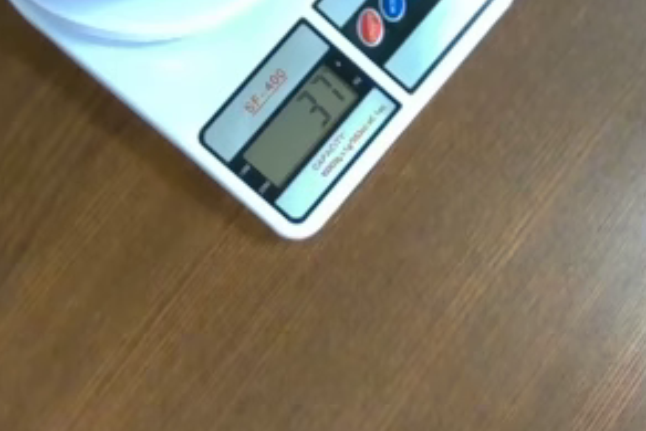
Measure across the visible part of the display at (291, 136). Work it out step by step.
Actual span: about 5.1 cm
Opposite edges: (261, 171), (342, 79)
Span in pixels = sqrt((342 - 261)^2 + (171 - 79)^2) = 123 px
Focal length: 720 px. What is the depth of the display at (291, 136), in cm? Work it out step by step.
Depth = focal length * actual span / span in pixels = 720 * 5.1 / 123 = 29.9 cm
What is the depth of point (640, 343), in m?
0.307
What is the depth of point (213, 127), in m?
0.292
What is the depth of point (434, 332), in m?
0.305
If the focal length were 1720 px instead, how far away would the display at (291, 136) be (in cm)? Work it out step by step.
Depth = focal length * actual span / span in pixels = 1720 * 5.1 / 123 = 71.3 cm
